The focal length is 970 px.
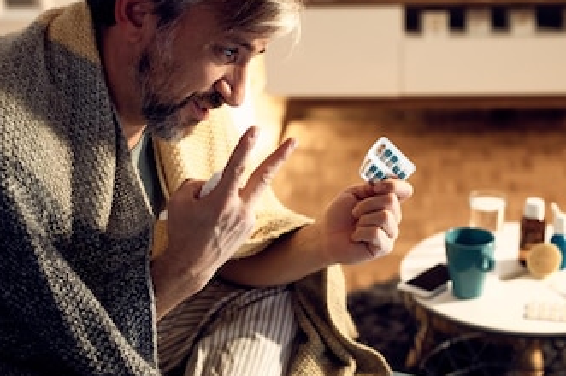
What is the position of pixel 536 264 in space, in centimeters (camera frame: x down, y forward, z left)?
(15, 192, -50)

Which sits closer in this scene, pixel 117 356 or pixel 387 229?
pixel 117 356

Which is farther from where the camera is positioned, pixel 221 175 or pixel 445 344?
pixel 445 344

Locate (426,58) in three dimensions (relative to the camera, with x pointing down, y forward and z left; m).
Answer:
(-0.50, 3.77, -0.55)

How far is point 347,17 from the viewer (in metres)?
3.75

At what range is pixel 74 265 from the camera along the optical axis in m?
1.24

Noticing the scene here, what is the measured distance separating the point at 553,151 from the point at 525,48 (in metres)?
0.41

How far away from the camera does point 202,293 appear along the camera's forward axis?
1627mm

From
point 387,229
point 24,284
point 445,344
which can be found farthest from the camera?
point 445,344

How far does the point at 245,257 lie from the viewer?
64.2 inches

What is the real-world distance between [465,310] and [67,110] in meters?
0.92

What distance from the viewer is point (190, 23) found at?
1.25m

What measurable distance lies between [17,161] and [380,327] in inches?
55.9

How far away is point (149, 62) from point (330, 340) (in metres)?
0.57

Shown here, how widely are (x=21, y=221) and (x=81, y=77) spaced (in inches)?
9.0

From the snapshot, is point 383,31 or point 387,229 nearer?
point 387,229

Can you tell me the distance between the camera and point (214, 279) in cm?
165

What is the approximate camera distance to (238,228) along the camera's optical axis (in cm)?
127

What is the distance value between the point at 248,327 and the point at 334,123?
105 inches

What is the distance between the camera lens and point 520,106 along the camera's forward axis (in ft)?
12.5

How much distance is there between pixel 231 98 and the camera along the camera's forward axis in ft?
4.35

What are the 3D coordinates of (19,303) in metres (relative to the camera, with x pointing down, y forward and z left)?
(0.13, 1.12, 0.30)

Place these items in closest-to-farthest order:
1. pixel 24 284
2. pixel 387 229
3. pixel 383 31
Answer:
pixel 24 284 < pixel 387 229 < pixel 383 31
